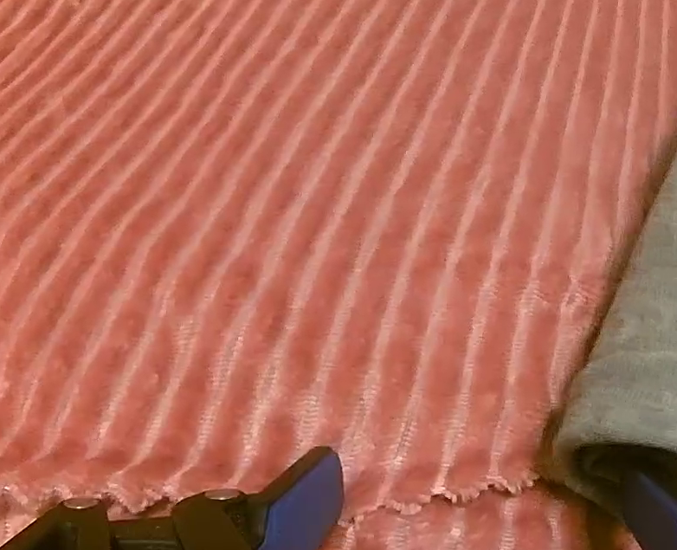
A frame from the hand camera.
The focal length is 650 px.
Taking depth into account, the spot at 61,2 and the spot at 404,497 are 0.270 meters apart.
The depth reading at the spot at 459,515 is 0.172 meters.
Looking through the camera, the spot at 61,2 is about 0.281 meters away.
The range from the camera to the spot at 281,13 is 0.280 meters.
